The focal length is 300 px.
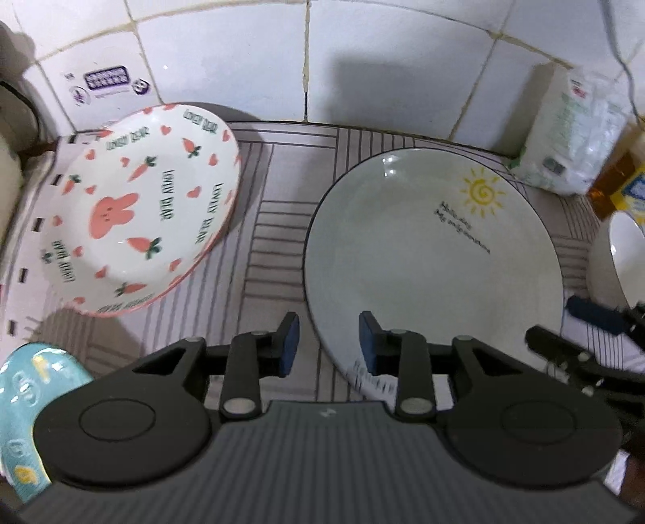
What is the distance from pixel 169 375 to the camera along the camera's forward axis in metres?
0.067

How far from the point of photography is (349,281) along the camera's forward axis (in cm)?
18.7

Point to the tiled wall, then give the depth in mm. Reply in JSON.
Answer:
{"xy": [226, 61], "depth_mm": 191}

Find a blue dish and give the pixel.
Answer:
[28, 399]

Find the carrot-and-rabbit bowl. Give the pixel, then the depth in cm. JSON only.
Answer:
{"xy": [133, 210], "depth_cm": 21.9}

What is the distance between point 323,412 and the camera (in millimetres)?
60

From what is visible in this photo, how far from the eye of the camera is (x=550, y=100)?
159 mm

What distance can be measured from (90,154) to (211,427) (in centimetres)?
30.9

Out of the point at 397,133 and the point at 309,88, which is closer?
the point at 309,88

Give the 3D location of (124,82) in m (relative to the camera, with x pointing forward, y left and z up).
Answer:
(0.194, 0.178, 0.150)

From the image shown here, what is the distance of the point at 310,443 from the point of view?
5.1 centimetres

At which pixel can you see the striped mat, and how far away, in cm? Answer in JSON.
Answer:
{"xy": [278, 242], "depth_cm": 21.5}

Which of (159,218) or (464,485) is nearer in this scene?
(464,485)

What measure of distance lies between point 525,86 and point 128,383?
0.989 ft

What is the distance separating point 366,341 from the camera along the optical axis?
10.8 cm

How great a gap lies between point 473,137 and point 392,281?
0.546 ft

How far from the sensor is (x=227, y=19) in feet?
0.517

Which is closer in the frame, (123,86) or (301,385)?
(301,385)

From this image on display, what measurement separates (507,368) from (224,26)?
0.247m

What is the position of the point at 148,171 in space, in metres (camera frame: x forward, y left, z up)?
(0.234, 0.160, 0.073)

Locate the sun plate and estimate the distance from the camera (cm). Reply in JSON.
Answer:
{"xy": [431, 258], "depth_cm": 20.6}

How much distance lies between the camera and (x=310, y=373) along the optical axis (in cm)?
18.1
